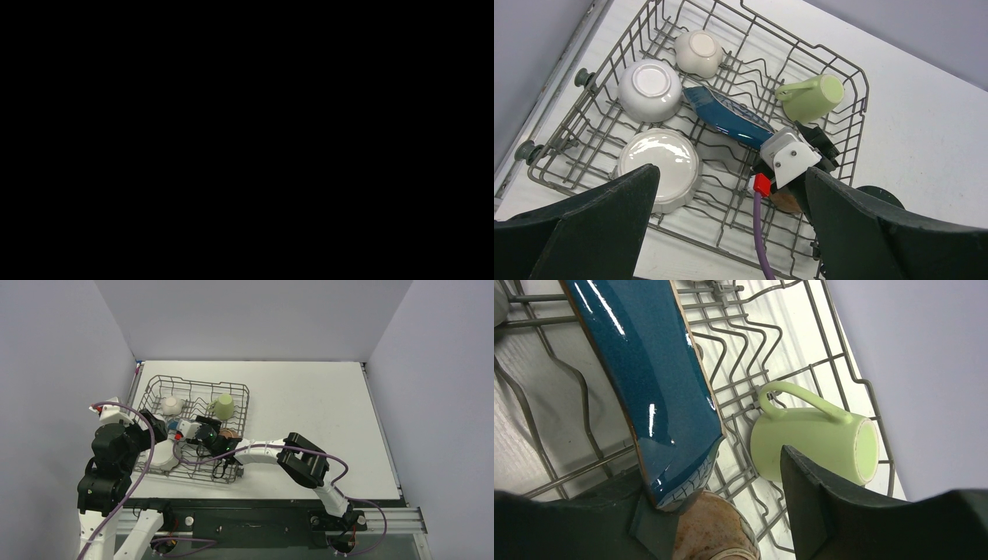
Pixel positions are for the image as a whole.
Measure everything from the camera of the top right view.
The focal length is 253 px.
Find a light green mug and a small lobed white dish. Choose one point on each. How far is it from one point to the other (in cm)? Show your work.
Light green mug: pixel (811, 96), depth: about 46.1 cm
Small lobed white dish: pixel (697, 53), depth: about 46.3 cm
Difference across the image: about 22.4 cm
Depth difference = 46.3 - 46.1 = 0.2 cm
Distance = sqrt(difference across the image^2 + depth difference^2) = sqrt(22.4^2 + 0.2^2) = 22.4 cm
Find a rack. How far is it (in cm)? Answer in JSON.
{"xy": [739, 192], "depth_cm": 46.1}
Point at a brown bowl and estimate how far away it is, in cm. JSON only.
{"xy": [785, 201], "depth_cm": 44.1}
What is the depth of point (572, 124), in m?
0.398
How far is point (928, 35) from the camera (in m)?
0.675
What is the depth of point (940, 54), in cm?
71.9
